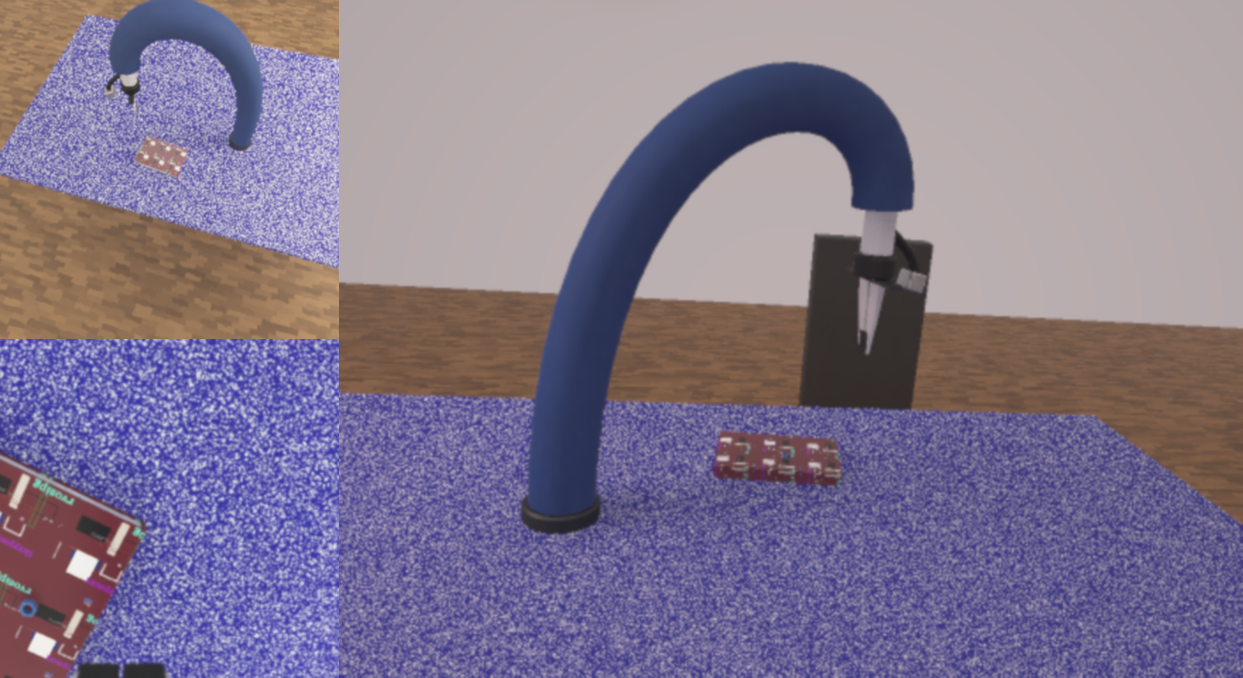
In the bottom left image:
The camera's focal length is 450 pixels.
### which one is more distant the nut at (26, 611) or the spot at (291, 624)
The spot at (291, 624).

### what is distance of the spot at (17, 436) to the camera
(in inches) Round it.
10 in.

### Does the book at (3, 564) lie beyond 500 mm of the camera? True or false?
False.

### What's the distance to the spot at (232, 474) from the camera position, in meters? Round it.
0.28 m.

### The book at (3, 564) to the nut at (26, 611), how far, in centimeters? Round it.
3 cm.

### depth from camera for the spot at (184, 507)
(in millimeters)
278 mm.

